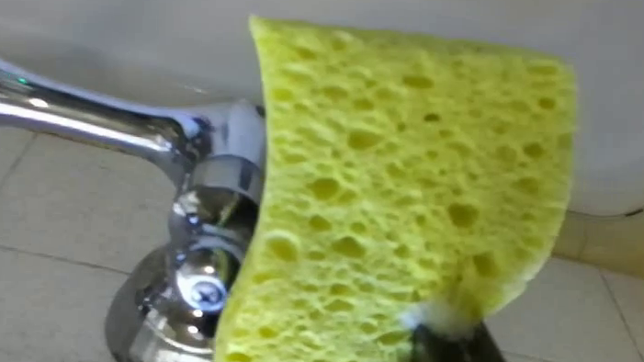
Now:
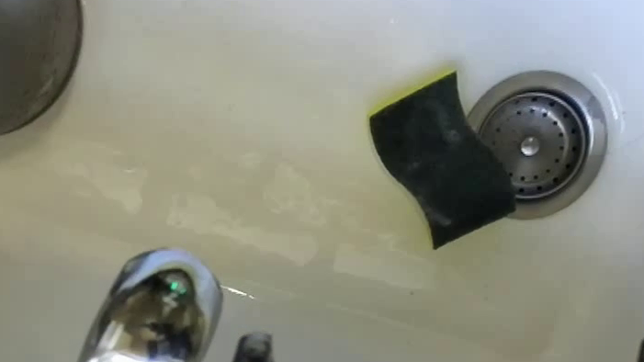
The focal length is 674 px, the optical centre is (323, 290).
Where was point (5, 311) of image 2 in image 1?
out of view
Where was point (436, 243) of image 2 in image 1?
out of view
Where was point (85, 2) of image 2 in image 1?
out of view
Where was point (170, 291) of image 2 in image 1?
moved
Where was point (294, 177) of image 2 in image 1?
out of view
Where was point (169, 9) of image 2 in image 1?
out of view
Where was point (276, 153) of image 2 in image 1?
out of view
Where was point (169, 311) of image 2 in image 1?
moved
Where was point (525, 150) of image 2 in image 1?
out of view
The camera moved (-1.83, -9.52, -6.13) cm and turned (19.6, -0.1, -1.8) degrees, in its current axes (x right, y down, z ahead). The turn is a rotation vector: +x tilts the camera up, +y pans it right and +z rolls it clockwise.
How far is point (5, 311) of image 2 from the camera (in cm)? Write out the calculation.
Same point in image 1: out of view, so can't triangulate
Estimated depth ≈ 47.6 cm
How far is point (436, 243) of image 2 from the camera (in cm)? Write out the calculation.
Same point in image 1: out of view, so can't triangulate
Estimated depth ≈ 54.2 cm
